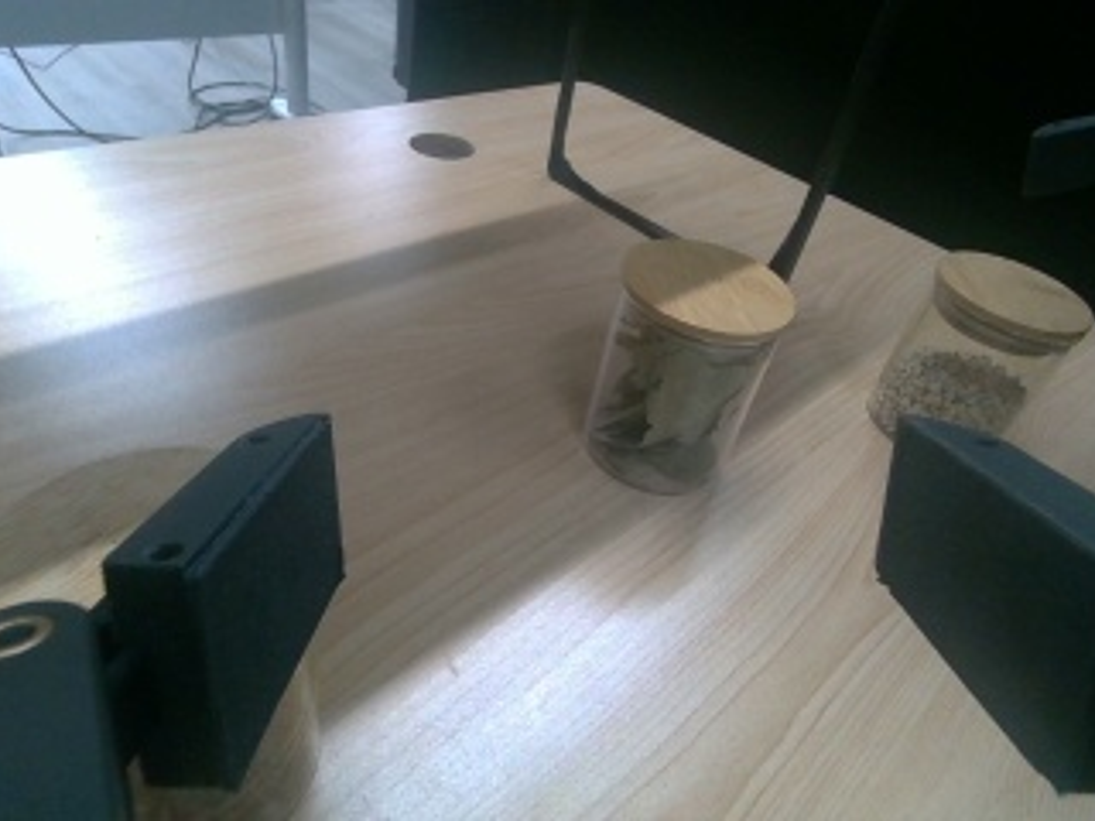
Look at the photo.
- Estimate the width of the jar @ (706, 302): is it above 8.6 cm? True or false?
= False
- Tell me whether the round wooden lid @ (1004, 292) is left or right of the jar in the image.
= right
